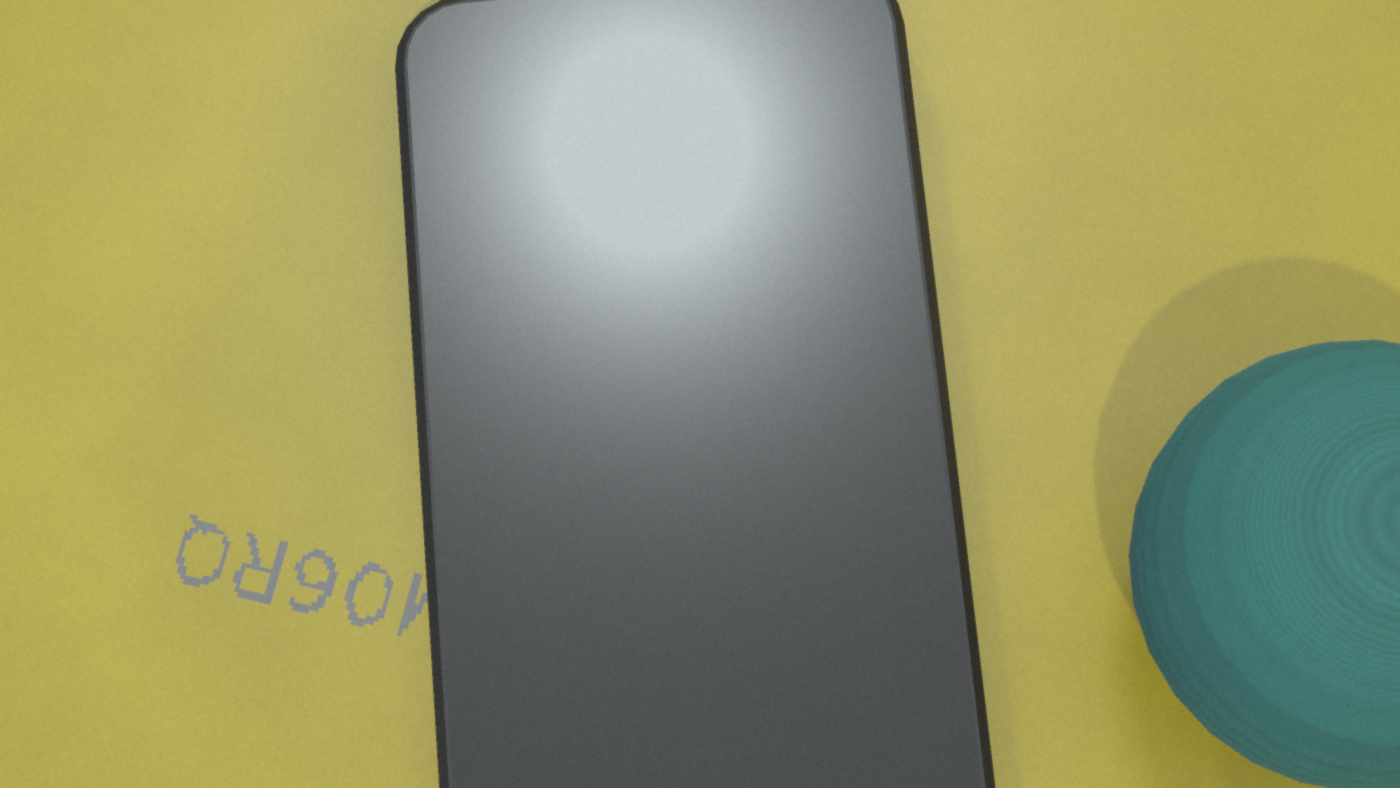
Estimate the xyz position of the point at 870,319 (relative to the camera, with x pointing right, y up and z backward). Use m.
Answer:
(0.024, 0.010, -0.332)

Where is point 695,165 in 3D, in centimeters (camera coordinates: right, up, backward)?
(-0.1, 3.2, -33.8)

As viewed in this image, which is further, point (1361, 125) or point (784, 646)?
point (1361, 125)

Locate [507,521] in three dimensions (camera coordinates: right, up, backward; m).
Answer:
(-0.026, -0.017, -0.325)

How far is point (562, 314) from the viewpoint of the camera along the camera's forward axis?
332 millimetres

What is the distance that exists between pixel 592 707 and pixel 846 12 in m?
0.11

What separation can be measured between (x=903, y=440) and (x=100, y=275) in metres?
0.12

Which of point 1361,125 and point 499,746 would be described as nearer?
point 499,746

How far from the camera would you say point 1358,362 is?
0.29 m

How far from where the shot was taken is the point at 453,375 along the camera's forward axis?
33.0 centimetres

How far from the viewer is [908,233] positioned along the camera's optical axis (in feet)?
1.10

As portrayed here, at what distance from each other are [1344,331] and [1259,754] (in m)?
0.07

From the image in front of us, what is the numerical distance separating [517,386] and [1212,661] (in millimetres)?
102

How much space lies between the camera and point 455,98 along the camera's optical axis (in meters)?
0.34

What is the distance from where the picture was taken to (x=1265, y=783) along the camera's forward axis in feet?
1.06

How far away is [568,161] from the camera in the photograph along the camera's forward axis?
0.34 m

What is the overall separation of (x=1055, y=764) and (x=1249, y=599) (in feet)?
0.17

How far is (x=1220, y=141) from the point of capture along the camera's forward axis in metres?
0.35

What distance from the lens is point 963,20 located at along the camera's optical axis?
0.35 meters

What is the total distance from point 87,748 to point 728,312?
106mm
